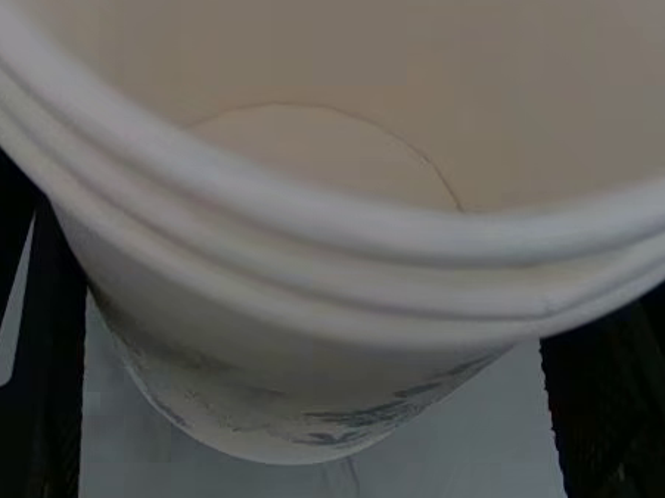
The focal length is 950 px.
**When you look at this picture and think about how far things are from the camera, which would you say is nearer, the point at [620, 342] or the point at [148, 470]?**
The point at [620, 342] is the nearer one.

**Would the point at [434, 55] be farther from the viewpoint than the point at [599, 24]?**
yes

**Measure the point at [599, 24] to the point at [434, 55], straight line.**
Roughly 34 millimetres.

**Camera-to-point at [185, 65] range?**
155 millimetres, roughly.

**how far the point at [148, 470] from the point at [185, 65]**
Estimated: 67 millimetres.

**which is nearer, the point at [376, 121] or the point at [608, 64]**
The point at [608, 64], by the look of it.

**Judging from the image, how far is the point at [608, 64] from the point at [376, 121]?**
My estimate is 54 millimetres.

